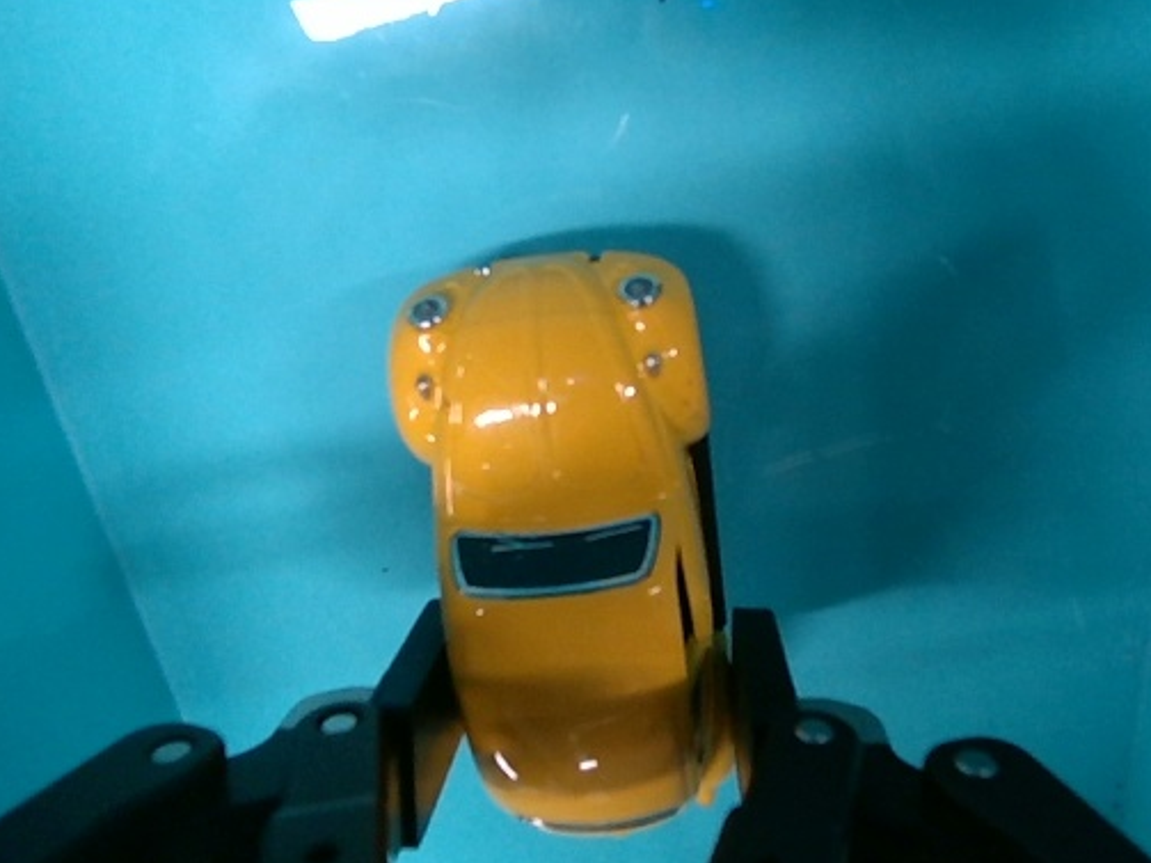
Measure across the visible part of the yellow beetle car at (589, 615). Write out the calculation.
True size ~ 8.8 cm
Edge pixels: (526, 258), (627, 828)
Size in the image = sqrt((627 - 526)**2 + (828 - 258)**2) = 579 px
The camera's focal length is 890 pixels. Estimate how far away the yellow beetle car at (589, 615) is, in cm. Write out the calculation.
Depth = focal length * true size / size in the image = 890 * 8.8 / 579 = 13.5 cm
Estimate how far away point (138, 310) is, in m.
0.172
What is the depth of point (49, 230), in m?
0.166
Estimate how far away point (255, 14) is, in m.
0.148
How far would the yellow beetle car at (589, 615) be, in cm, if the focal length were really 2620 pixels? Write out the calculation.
Depth = focal length * true size / size in the image = 2620 * 8.8 / 579 = 39.8 cm
